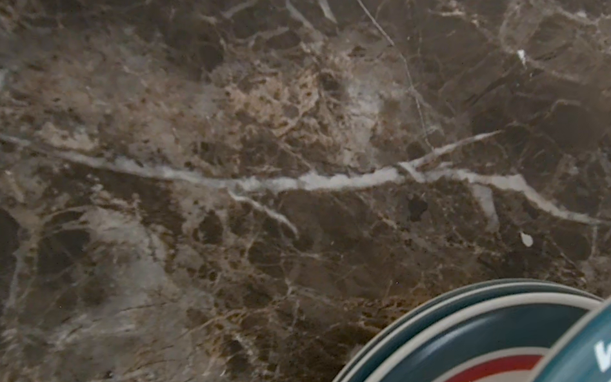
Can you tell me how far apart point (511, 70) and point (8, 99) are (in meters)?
0.178

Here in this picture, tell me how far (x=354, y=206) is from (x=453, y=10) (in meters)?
0.087

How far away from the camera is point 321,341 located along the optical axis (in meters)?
0.147

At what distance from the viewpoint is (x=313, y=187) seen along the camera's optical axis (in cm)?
15.6

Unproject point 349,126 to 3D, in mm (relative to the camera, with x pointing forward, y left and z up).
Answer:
(162, -17, 22)

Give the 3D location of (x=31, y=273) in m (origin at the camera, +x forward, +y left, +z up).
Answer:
(0.138, 0.079, -0.024)

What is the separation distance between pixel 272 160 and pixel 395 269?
0.057 meters

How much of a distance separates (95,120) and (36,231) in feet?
0.116

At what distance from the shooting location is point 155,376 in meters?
0.138

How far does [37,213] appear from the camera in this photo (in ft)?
0.465

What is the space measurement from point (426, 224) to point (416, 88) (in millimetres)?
50

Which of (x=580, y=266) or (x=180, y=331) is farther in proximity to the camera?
(x=580, y=266)

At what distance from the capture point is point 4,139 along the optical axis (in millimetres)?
144

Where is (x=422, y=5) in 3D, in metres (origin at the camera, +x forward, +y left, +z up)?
(0.175, -0.047, 0.068)

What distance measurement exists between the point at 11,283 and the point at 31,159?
0.035m

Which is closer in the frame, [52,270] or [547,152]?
[52,270]

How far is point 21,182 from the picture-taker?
0.468ft

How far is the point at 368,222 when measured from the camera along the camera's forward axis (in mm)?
157

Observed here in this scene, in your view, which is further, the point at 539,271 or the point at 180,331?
the point at 539,271

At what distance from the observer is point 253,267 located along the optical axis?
14.8 cm

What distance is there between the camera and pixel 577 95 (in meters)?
0.182
